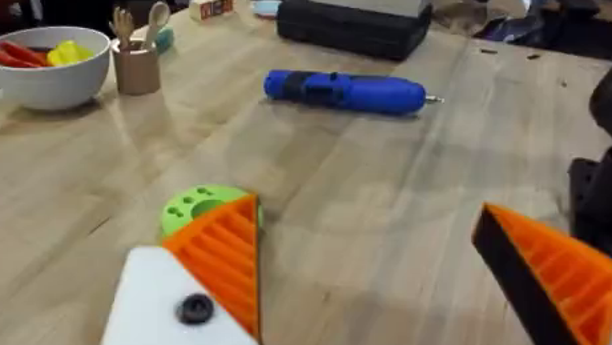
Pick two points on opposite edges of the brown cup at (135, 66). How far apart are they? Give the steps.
True span: about 5.4 cm
Opposite edges: (116, 70), (157, 63)
Span in the image = sqrt((157 - 116)^2 + (70 - 63)^2) = 42 px
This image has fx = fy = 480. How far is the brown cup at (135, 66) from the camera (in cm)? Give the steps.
Depth = focal length * true span / span in the image = 480 * 5.4 / 42 = 61.7 cm
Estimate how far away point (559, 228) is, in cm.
45.0
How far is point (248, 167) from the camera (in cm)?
52.0
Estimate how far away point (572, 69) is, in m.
0.774
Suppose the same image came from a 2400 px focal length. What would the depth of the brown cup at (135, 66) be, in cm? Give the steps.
Depth = focal length * true span / span in the image = 2400 * 5.4 / 42 = 308.6 cm
